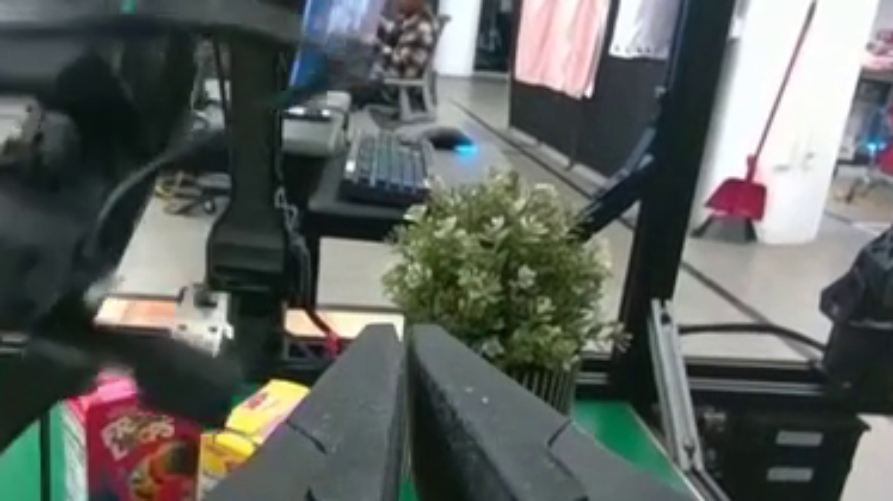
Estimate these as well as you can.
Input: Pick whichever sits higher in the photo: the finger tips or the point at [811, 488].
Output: The finger tips.
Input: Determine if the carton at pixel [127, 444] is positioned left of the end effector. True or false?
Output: True.
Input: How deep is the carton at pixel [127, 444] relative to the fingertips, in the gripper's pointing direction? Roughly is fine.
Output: 28 cm.
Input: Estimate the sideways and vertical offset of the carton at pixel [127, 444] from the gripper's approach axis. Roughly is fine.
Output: 13 cm to the left / 22 cm down.
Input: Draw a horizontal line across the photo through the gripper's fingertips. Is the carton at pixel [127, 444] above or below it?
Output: Below.
